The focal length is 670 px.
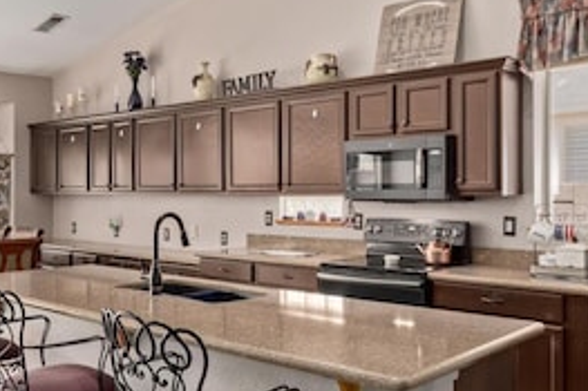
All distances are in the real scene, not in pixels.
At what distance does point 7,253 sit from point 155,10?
268 centimetres

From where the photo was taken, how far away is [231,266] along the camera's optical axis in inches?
200

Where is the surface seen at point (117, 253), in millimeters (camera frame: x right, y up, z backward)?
(-1648, -537, -6021)

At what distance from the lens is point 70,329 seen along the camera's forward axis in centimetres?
308

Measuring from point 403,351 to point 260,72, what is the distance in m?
3.95

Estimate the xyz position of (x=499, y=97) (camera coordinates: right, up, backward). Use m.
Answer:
(1.18, 0.58, -4.15)

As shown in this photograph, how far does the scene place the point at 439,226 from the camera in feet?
14.9

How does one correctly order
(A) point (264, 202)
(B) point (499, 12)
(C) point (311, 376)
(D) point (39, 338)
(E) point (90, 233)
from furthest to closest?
(E) point (90, 233)
(A) point (264, 202)
(B) point (499, 12)
(D) point (39, 338)
(C) point (311, 376)

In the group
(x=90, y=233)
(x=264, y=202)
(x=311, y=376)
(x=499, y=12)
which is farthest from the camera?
(x=90, y=233)

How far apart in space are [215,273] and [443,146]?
77.9 inches

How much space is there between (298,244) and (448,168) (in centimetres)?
148

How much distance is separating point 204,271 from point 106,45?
117 inches

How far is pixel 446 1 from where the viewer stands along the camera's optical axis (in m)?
4.61

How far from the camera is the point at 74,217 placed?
24.0 feet

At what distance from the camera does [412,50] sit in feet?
15.4

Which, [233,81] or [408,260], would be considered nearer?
[408,260]

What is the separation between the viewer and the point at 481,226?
4491mm

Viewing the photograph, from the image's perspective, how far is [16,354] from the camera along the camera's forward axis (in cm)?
287

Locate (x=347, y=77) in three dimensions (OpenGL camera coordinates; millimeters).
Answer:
(366, 875, -5057)

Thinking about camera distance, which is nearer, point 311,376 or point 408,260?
point 311,376

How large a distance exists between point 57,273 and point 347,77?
262 cm

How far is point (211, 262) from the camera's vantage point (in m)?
5.20
